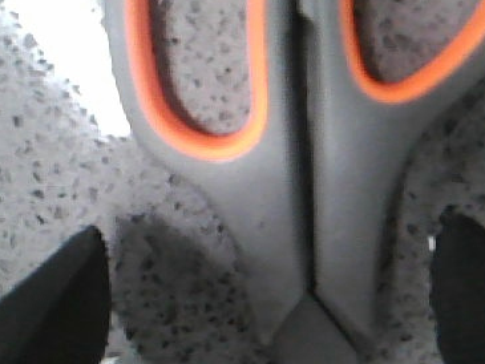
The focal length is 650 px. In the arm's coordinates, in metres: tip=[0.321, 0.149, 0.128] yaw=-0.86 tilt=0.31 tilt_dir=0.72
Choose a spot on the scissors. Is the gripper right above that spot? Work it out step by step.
Scissors: at (302, 187)
Going straight down, the gripper lands at: (279, 262)
Gap right in the picture: about 0.005 m
Gap up in the picture: about 0.013 m
Picture right, in the arm's axes = (cos(yaw), sin(yaw)) = (cos(-0.86), sin(-0.86)) = (0.652, -0.758)
Picture up, in the arm's axes = (-sin(yaw), cos(yaw)) = (0.758, 0.652)
Move = gap right * picture right + gap up * picture up = 0.005 * (0.652, -0.758) + 0.013 * (0.758, 0.652) = (0.013, 0.005) m
New position = tip + move = (0.321, 0.149) + (0.013, 0.005) = (0.334, 0.154) m
Length of the move = sqrt(0.013^2 + 0.005^2) = 0.014 m
Lined up (within 0.02 m)? 0.014 < 0.02, so yes
